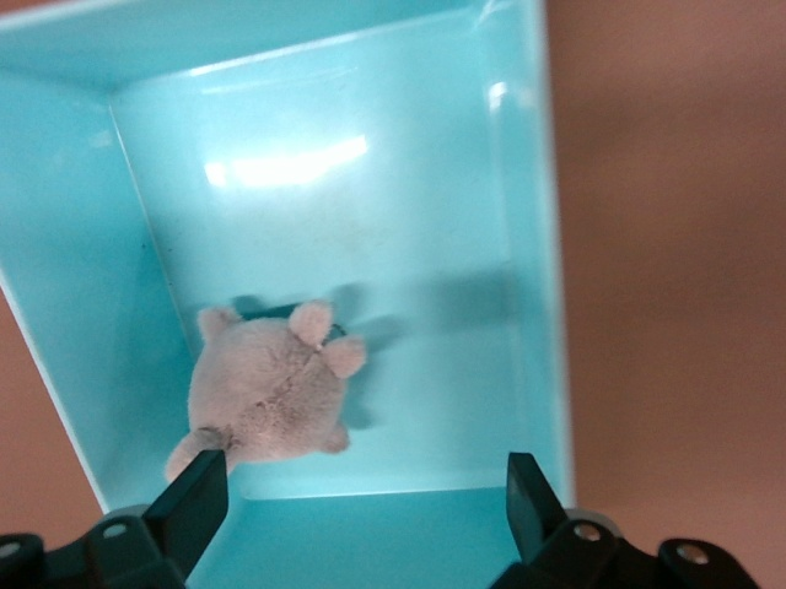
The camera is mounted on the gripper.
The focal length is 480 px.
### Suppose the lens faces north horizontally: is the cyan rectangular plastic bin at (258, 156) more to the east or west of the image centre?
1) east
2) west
2) west

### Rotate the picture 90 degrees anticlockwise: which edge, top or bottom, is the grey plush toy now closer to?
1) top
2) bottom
2) bottom

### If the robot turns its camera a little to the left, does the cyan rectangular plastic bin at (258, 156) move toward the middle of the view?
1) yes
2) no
1) yes

